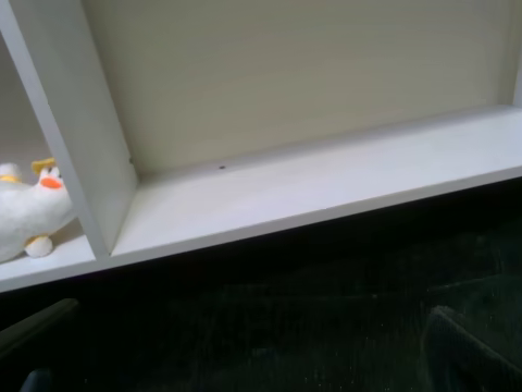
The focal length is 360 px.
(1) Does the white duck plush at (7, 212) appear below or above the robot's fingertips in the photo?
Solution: above
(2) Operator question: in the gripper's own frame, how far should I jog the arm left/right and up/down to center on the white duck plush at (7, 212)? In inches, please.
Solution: 8.7 in left, 3.2 in down
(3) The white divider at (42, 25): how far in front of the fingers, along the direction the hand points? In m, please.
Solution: 0.225 m
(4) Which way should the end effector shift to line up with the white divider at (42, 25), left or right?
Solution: left
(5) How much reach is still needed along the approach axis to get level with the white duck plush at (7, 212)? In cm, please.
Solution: 18.8 cm
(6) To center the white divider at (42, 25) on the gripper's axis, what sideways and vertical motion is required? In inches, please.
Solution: 6.6 in left, 2.5 in up
